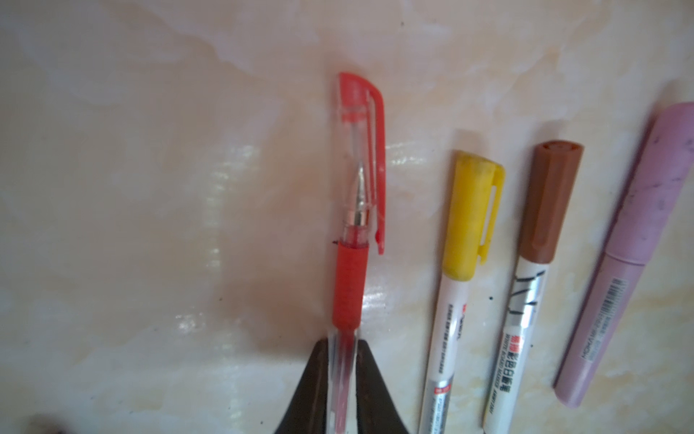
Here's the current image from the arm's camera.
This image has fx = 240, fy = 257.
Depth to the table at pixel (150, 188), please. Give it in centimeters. 7.0 centimeters
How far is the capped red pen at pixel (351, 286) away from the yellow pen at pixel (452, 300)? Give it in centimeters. 4.0 centimeters
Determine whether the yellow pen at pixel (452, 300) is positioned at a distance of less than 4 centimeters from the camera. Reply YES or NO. NO
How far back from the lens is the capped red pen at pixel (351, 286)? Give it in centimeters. 8.5 centimeters
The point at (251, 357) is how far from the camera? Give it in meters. 0.092 meters
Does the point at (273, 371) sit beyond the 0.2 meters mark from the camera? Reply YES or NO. NO
